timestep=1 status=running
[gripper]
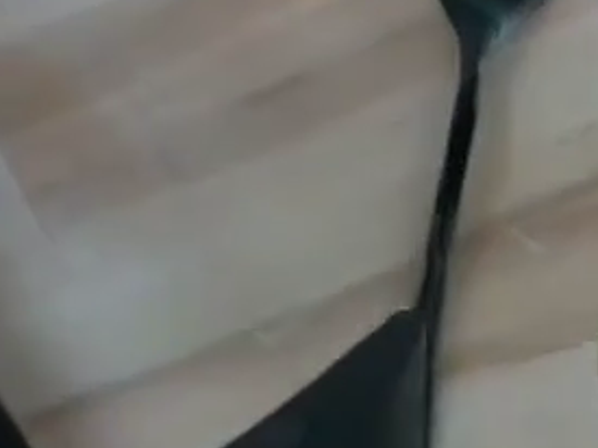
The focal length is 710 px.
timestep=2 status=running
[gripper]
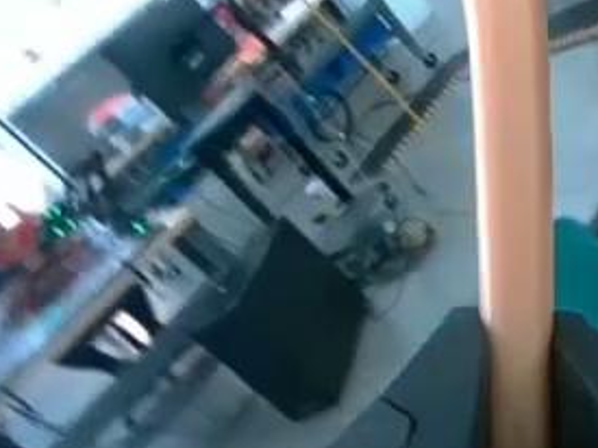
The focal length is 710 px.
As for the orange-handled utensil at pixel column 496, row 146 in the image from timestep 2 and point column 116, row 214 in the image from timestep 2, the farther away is point column 116, row 214 in the image from timestep 2.
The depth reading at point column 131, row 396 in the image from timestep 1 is 0.16 metres.
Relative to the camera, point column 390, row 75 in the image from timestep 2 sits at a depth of 5.16 metres.
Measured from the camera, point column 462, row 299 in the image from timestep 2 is 2.62 metres away.
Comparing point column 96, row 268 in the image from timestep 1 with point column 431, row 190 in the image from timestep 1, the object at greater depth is point column 96, row 268 in the image from timestep 1.
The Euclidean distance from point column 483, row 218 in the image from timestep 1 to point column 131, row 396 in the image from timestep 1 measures 0.09 metres.
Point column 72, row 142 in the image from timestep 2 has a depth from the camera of 4.01 metres.
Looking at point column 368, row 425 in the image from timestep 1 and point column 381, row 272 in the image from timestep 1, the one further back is point column 381, row 272 in the image from timestep 1.
